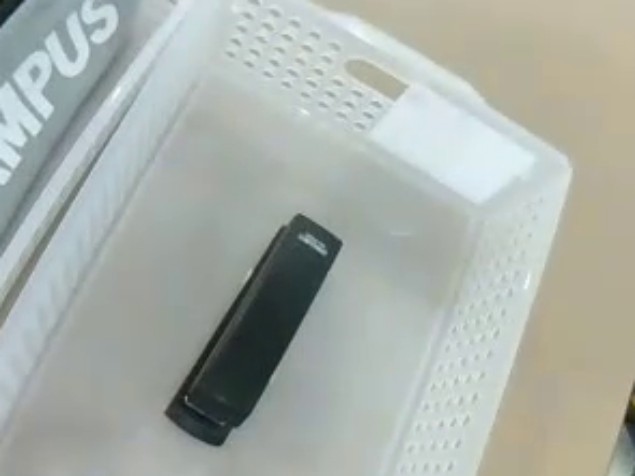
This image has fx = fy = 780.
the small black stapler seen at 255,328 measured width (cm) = 3.3
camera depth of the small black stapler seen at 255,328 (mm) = 355
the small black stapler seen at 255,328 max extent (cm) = 12.0
